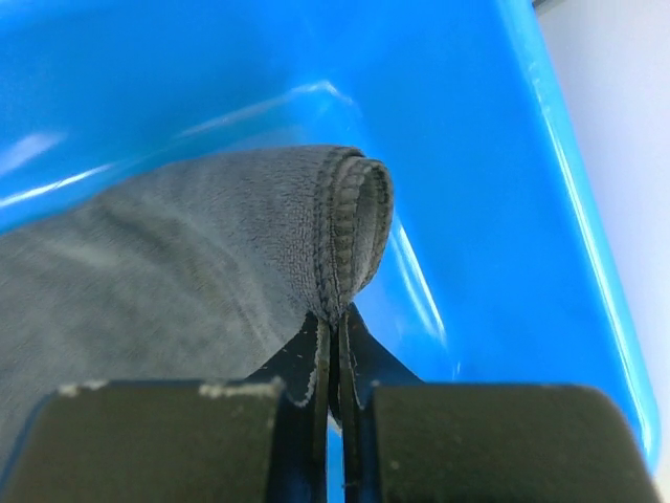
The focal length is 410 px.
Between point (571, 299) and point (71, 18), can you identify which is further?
point (571, 299)

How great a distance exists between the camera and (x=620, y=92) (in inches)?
8.12

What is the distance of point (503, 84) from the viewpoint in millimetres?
190

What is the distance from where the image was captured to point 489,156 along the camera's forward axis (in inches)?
8.51

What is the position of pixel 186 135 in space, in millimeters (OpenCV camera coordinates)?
(-87, -69, 233)

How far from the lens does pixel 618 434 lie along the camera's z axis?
31 mm

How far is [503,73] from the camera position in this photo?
188mm

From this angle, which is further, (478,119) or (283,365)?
(478,119)

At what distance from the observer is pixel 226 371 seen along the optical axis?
0.760ft

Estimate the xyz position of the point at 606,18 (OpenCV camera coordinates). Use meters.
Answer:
(0.133, -0.118, 0.202)

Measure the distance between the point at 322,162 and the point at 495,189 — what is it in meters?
0.133

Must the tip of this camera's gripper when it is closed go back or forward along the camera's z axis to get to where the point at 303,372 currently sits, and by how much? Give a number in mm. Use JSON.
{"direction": "back", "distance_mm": 66}

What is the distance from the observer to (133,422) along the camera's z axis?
32 mm

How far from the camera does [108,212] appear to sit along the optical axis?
0.707 feet

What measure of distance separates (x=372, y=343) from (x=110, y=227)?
0.176m

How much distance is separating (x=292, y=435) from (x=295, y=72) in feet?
0.783

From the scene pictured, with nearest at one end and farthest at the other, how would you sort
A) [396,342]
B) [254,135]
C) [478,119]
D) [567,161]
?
[567,161] < [478,119] < [254,135] < [396,342]

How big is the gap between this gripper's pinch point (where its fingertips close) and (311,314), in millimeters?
26

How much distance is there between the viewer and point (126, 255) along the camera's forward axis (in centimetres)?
21.7

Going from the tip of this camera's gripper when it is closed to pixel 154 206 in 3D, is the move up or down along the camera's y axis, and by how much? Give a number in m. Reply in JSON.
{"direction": "up", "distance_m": 0.045}

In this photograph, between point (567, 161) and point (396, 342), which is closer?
point (567, 161)

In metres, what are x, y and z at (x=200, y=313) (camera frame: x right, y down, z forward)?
(-0.077, 0.032, 0.227)

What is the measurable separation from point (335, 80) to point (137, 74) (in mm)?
128

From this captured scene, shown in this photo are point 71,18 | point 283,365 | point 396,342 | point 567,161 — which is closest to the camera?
point 283,365

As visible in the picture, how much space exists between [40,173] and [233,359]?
136 mm

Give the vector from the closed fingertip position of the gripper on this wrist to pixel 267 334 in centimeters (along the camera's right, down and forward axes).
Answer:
(-3.8, 2.5, 8.0)

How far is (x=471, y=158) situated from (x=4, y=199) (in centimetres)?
24.0
